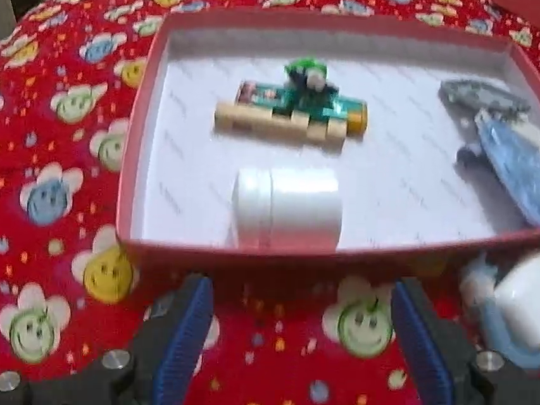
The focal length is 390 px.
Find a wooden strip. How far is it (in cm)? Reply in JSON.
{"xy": [264, 120], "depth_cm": 21.5}
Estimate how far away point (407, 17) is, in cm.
36.3
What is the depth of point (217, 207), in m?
0.193
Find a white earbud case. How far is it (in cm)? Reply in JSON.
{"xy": [530, 300], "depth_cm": 15.7}
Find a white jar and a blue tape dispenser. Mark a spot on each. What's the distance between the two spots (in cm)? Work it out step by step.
White jar: at (287, 205), depth ≈ 15.4 cm
Blue tape dispenser: at (524, 170), depth ≈ 19.9 cm
Offset in the image plane ≈ 13.7 cm
Depth offset = 19.9 − 15.4 = 4.5 cm
Straight-line distance = √(offset in the image plane² + depth offset²) = √(13.7² + 4.5²) = 14.4 cm
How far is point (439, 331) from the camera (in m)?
0.088
